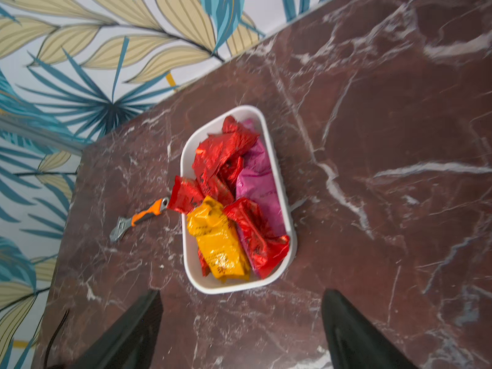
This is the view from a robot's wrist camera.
To bring the tool in line with the yellow tea bag @ 211,227, nudge it left.
To bring the tool in line with the red tea bag @ 266,247, nudge it right.
The gripper's remaining advance to be level with the red tea bag @ 266,247 is 10.8 cm.
The distance between the lens and the yellow tea bag @ 211,227 is 26.4 cm.
